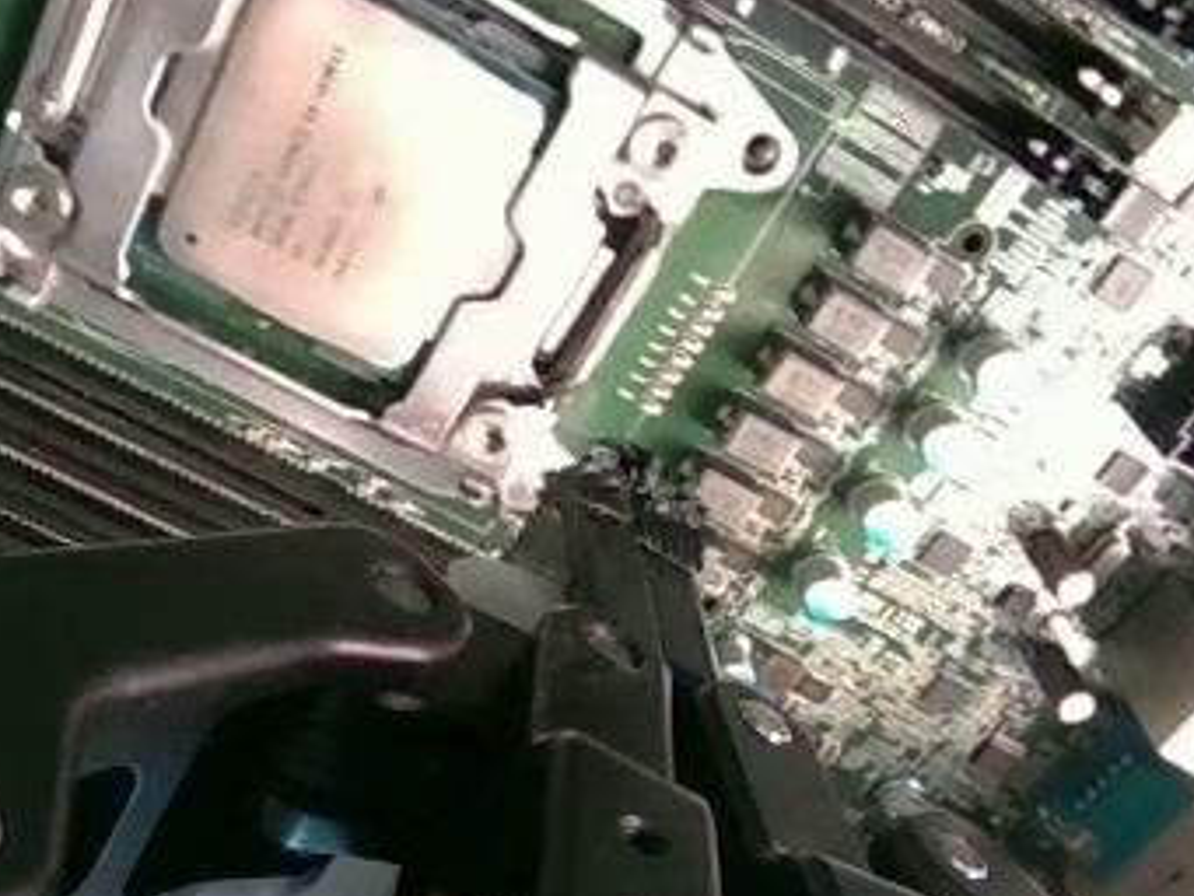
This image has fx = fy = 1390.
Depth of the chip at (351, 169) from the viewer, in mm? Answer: 179
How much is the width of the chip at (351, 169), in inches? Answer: 1.7
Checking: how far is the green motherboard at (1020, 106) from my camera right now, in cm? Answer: 17.5
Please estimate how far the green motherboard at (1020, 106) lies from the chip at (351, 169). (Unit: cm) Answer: 8.6
